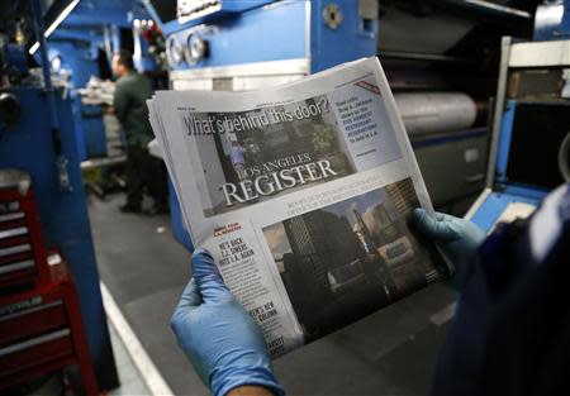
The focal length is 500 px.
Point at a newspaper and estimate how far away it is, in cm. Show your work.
Location: (300, 198)
Edge pixels: (207, 91), (392, 301)
Apparent span = sqrt((392 - 207)^2 + (301 - 91)^2) = 280 px
True span: about 33.8 cm
Distance from the camera = focal length * true span / apparent span = 500 * 33.8 / 280 = 60.4 cm
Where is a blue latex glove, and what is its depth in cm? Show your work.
Location: (221, 333)
Edge pixels: (193, 254), (275, 394)
Apparent span = sqrt((275 - 193)^2 + (394 - 254)^2) = 162 px
True span: about 18.1 cm
Distance from the camera = focal length * true span / apparent span = 500 * 18.1 / 162 = 55.9 cm
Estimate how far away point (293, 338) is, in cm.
56.9
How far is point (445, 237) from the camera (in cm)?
65.3
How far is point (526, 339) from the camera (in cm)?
29.4
